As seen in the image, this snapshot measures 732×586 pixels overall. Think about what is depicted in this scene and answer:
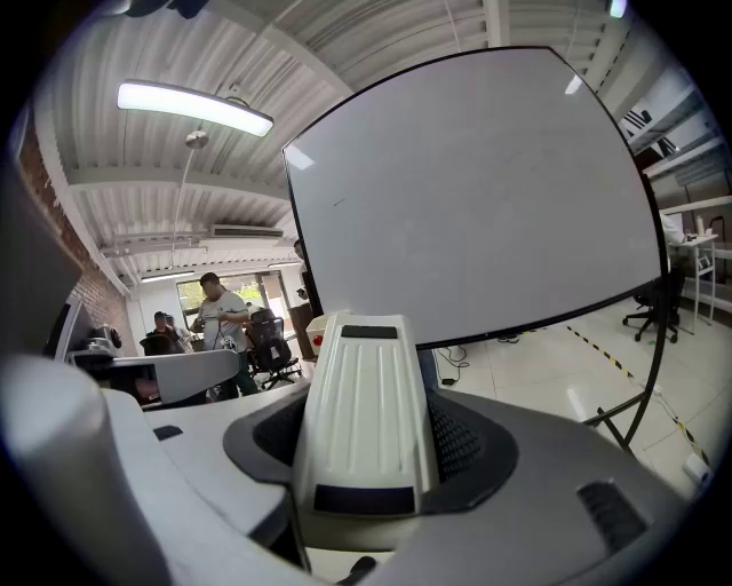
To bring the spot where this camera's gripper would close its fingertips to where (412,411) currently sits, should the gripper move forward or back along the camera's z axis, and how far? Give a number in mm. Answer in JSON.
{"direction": "back", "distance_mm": 39}

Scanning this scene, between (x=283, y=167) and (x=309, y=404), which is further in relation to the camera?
(x=283, y=167)

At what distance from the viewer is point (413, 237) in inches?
16.16

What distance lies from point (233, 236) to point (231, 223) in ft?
1.358

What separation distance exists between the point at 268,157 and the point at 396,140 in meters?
2.048

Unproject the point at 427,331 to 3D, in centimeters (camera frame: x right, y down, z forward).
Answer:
(15.6, 9.9, 43.2)

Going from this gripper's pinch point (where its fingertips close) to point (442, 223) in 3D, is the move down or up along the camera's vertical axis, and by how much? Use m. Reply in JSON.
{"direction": "up", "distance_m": 0.219}

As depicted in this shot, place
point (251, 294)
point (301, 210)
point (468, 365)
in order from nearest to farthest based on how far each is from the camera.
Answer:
point (301, 210) → point (468, 365) → point (251, 294)

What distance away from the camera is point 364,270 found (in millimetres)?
480

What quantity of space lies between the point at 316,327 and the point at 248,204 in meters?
2.795

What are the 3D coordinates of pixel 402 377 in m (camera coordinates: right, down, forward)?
(0.017, 0.041, 0.078)

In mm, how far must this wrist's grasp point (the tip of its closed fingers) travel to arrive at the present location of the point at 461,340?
380

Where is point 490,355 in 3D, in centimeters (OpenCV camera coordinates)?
(151.0, 76.6, 180.3)

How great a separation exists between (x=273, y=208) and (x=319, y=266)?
9.260 feet

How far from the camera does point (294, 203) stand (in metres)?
0.562

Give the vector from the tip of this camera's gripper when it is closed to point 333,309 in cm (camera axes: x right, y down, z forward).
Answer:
(-10.3, 0.0, 44.2)

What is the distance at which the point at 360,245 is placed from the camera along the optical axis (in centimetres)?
47.4

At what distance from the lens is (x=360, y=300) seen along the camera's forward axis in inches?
19.65

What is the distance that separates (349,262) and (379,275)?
0.099 meters

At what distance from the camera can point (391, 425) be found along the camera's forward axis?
0.062 meters

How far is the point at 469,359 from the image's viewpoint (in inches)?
73.94

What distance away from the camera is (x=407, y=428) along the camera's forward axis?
62 millimetres

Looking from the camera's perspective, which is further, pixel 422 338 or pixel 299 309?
pixel 299 309

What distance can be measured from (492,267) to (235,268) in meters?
4.320

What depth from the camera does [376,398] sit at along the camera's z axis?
7.0 cm

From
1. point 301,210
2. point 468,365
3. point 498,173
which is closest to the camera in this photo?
point 498,173

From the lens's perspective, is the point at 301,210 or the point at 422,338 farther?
the point at 301,210
